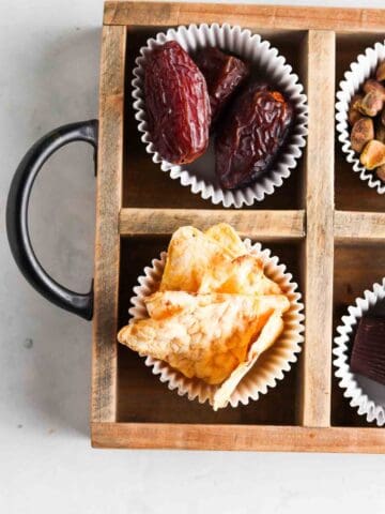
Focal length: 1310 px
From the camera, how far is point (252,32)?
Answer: about 51.8 cm
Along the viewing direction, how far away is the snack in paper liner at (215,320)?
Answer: about 49.0 cm
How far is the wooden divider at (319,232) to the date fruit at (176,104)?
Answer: about 7.4 cm
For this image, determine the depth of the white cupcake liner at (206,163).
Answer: about 52.8 cm
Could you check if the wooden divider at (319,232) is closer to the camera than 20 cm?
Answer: no
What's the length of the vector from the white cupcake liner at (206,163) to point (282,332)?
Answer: about 7.6 cm
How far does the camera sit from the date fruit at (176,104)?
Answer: about 49.5 cm
